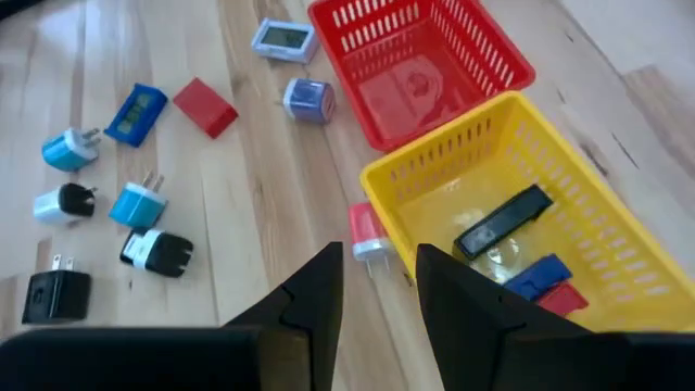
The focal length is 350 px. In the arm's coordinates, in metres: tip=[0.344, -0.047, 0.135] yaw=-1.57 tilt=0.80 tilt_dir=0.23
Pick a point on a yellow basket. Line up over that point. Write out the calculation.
Yellow basket: pixel (608, 234)
Spot straight below the gripper: (412, 309)
Offset right in the image ~ 0.114 m
Offset up in the image ~ 0.033 m
Image right, in the arm's axes = (cos(yaw), sin(yaw)) = (cos(-1.57), sin(-1.57)) = (0.001, -1.000)
Image up, in the arm's axes = (-sin(yaw), cos(yaw)) = (1.000, 0.001)
Move = offset right * image right + offset up * image up = 0.114 * (0.001, -1.000) + 0.033 * (1.000, 0.001) = (0.033, -0.114) m
New position = tip + move = (0.344, -0.047) + (0.033, -0.114) = (0.377, -0.161) m
Length of the move = sqrt(0.033**2 + (-0.114)**2) = 0.119 m
Lined up before moving (within 0.02 m)? 0.119 >= 0.02, so no
